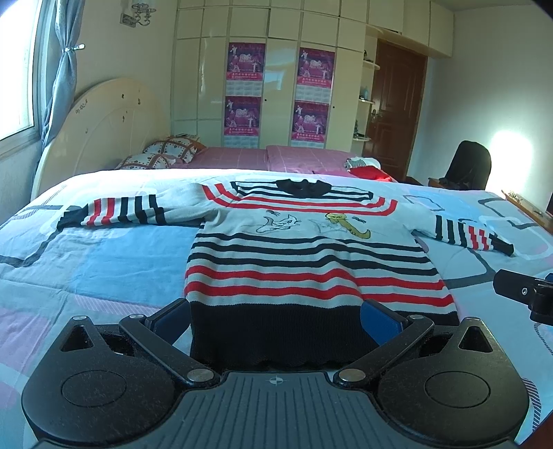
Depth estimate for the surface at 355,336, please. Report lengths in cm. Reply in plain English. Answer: The surface at 355,336 lies at roughly 27.8 cm from the camera.
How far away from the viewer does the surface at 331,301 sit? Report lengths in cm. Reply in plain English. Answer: The camera sees the surface at 331,301 at a depth of 32.9 cm.
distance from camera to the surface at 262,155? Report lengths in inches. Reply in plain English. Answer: The estimated depth of the surface at 262,155 from the camera is 85.0 in.
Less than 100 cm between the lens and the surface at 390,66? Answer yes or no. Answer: no
